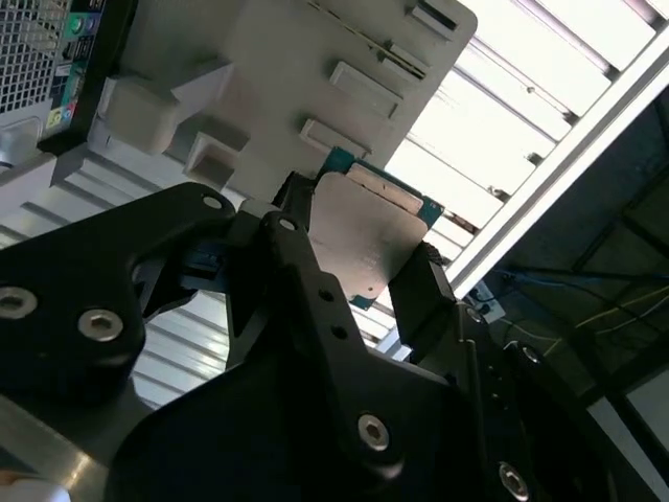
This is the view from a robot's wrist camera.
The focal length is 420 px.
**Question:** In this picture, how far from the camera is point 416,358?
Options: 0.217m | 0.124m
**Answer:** 0.124m

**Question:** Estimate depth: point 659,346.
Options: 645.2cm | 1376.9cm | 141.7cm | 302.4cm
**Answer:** 141.7cm

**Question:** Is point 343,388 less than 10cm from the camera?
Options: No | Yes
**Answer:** Yes

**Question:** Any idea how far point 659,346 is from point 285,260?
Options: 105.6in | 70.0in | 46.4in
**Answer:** 70.0in

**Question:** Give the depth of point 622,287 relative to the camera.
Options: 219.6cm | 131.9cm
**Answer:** 131.9cm

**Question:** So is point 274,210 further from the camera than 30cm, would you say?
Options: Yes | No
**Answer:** No

